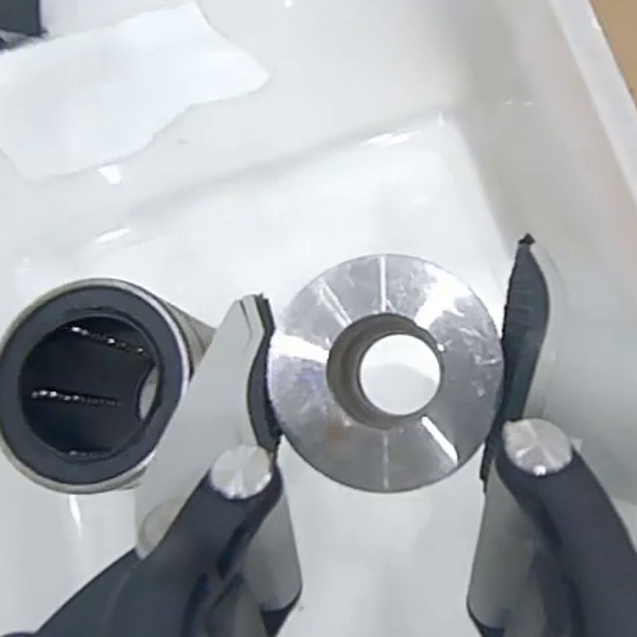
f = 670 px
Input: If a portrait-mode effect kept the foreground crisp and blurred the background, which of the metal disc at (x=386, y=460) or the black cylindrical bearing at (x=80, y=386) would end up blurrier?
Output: the black cylindrical bearing
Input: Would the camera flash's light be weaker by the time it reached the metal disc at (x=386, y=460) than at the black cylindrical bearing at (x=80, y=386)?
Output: no
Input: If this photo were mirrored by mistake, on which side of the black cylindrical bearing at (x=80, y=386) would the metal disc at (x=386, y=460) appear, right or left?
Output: left
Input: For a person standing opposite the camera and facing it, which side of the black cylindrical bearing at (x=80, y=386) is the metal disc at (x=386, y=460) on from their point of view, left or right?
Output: left
